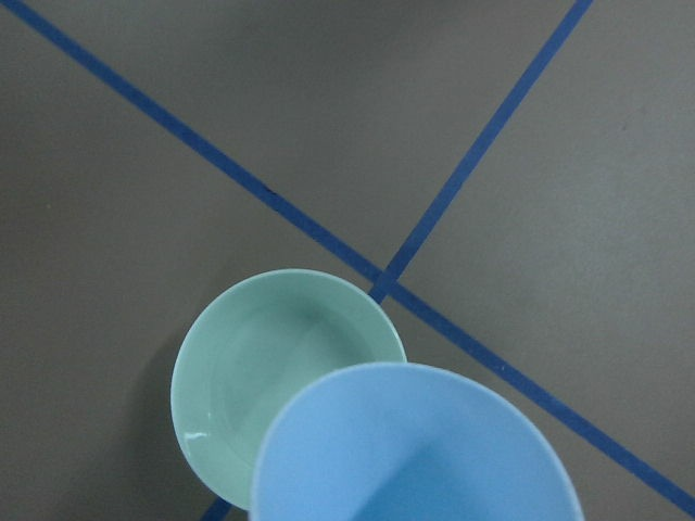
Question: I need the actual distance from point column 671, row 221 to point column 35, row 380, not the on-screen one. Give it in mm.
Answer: 406 millimetres

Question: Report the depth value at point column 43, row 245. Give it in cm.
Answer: 30.4 centimetres

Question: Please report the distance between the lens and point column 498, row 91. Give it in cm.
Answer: 34.2 centimetres

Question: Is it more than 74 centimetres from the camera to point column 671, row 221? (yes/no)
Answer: no

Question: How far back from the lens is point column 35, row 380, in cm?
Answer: 28.6 centimetres

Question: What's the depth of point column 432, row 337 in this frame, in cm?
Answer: 30.3 centimetres

